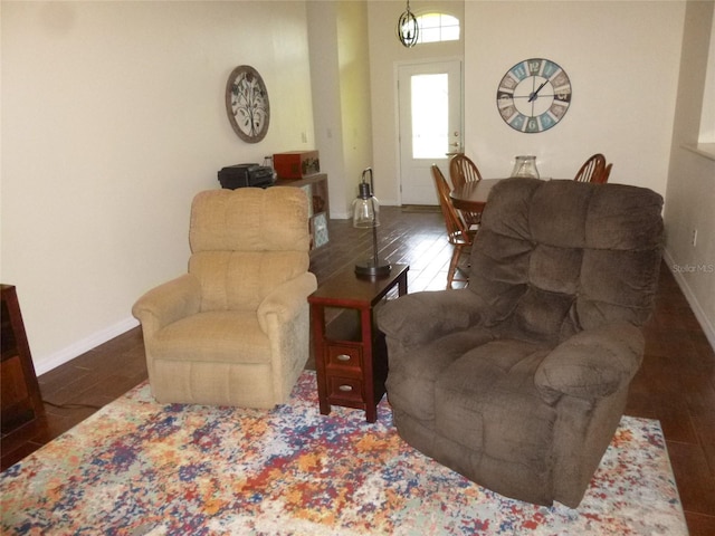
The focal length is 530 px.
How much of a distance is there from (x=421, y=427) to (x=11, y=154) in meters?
2.50

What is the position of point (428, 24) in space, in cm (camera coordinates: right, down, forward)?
(95, -326, 715)

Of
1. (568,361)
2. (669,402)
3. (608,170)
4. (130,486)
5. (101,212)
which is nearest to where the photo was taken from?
(568,361)

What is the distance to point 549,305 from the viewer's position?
2236 millimetres

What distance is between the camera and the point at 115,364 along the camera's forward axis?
3164mm

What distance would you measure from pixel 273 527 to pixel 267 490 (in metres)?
0.20

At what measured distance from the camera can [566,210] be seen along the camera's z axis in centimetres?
220

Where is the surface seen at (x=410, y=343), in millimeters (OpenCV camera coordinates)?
(204, 289, 2053)

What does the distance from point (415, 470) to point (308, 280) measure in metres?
1.11

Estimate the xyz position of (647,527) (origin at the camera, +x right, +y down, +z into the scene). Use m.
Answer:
(0.94, 0.85, 1.74)

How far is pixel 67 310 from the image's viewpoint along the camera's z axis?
10.5 ft

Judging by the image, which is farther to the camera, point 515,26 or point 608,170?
point 515,26

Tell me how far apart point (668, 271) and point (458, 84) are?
154 inches

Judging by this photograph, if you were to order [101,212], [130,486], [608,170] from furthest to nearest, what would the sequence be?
[608,170] > [101,212] > [130,486]

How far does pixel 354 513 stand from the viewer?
73.8 inches

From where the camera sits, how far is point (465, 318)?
7.34 ft

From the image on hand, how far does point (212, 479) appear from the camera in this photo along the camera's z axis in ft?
6.84

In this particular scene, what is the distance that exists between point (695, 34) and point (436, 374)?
153 inches

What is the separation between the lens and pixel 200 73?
4293mm

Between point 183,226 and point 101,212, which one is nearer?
point 101,212

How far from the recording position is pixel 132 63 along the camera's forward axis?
3.57m

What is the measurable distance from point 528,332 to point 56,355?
2.66m

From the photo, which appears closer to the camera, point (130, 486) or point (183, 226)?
point (130, 486)
